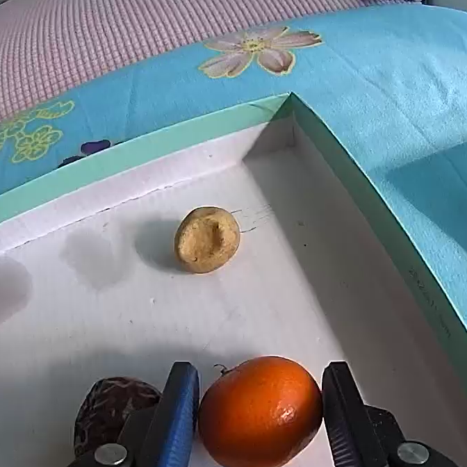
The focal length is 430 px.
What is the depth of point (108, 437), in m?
0.11
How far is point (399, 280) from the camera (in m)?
0.14
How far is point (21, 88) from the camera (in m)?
0.31
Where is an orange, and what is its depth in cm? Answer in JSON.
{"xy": [260, 415], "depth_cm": 10.3}
